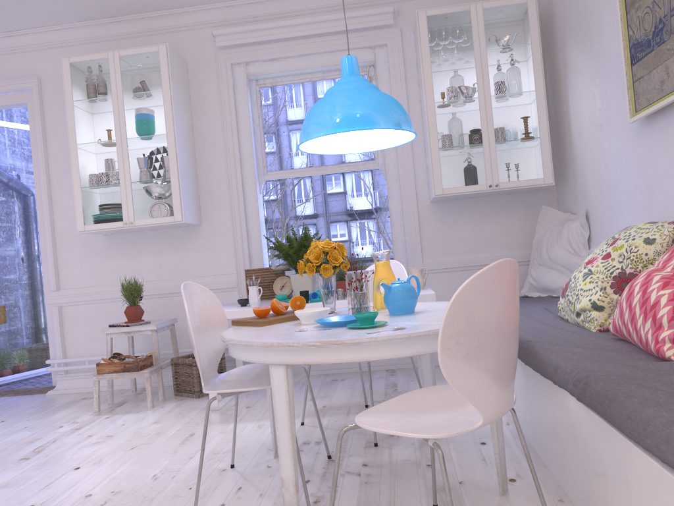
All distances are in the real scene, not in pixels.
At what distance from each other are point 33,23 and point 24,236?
6.59 ft

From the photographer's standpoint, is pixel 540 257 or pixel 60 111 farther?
pixel 60 111

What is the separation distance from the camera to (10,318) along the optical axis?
213 inches

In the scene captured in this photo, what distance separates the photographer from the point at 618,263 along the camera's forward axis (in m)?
2.43

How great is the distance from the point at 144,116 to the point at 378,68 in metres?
1.80

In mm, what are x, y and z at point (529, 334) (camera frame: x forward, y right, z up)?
(2488, 821, -347)

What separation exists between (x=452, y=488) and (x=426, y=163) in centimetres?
274

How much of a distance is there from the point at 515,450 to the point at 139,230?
3.27 meters

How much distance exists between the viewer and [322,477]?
237cm

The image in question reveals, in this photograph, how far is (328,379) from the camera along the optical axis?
4272mm

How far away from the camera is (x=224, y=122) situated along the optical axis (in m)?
4.59

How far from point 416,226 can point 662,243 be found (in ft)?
7.44

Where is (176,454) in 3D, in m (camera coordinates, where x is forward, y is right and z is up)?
(2.85, -0.79, -0.98)

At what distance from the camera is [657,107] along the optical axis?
253 cm

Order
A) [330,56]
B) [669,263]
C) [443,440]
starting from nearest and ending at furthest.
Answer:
1. [669,263]
2. [443,440]
3. [330,56]

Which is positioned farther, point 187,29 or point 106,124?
point 187,29

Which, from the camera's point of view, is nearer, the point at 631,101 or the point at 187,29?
the point at 631,101

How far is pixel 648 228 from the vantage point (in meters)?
2.41

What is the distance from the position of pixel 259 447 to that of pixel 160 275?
223 cm

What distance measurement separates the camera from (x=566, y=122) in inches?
157

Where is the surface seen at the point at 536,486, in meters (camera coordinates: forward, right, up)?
(1.68, 0.58, -0.67)

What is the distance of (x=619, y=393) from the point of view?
4.78ft

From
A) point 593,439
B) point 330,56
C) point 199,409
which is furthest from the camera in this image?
point 330,56
